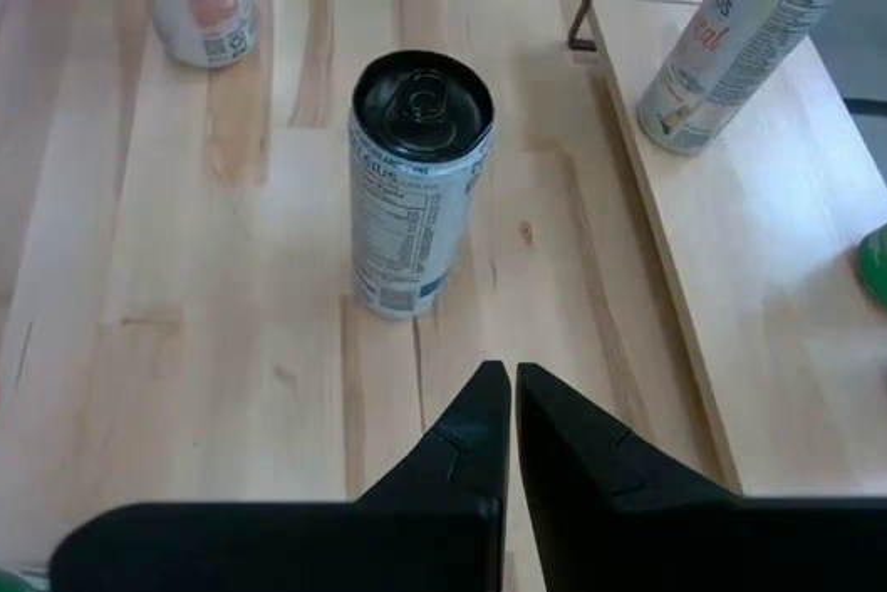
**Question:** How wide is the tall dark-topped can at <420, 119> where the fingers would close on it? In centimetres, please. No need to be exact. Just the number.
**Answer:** 5

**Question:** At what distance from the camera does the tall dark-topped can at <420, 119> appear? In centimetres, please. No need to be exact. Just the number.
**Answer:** 21

